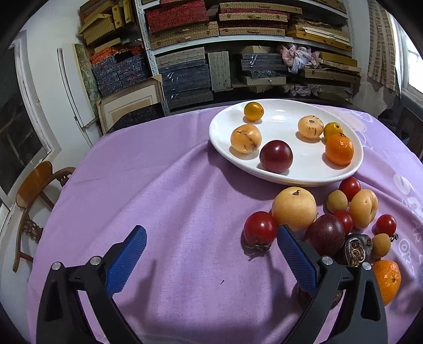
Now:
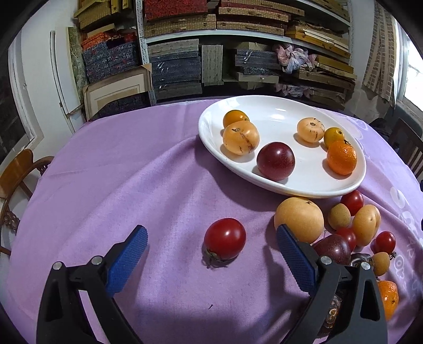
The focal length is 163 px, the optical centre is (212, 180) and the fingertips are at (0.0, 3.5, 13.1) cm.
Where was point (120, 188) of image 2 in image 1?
[146, 187]
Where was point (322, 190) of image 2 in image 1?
[319, 178]
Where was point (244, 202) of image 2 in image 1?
[251, 193]
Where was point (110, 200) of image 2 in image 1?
[138, 198]
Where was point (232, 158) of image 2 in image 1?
[239, 157]
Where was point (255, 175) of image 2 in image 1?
[259, 169]
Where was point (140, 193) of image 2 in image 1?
[164, 191]
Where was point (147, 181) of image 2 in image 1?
[168, 180]
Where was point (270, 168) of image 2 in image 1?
[270, 162]
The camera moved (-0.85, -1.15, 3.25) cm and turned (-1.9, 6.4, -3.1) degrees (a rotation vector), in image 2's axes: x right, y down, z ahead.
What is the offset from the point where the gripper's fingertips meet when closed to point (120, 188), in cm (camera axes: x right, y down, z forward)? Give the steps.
In image 1: (146, 187)
Lens distortion: too large to triangulate
Depth ≈ 16.0 cm
Right of the camera ≈ -10.2 cm
Down from the camera ≈ 0.8 cm
From the fingertips = (right, down, depth) - fingertips = (-10.2, 0.8, 16.0) - (0.0, 3.5, 13.1) = (-10.2, -2.7, 2.9) cm
Between the fingers? no
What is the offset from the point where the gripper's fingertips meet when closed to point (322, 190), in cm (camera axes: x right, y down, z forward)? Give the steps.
In image 1: (319, 178)
Lens distortion: significant, but it mostly cancels in the depth
With the camera's turn undone = (319, 178) rotated by (1.9, -6.4, 3.1) degrees = (295, 178)
Disparity in x = 295 - 322 = -27 px
Pixels from centre = 295 - 212 = 83 px
Depth = (focal length · move right - pixels from centre · move ahead) / disparity = (163 · (-0.85) - 83 · 3.25) / (-27) = (-138.55 - 269.75) / (-27) = -408.3 / (-27) = 15.1 cm
Right of the camera ≈ 12.2 cm
Down from the camera ≈ 1.1 cm
From the fingertips = (right, down, depth) - fingertips = (12.2, 1.1, 15.1) - (0.0, 3.5, 13.1) = (12.2, -2.4, 2.0) cm
Between the fingers? no
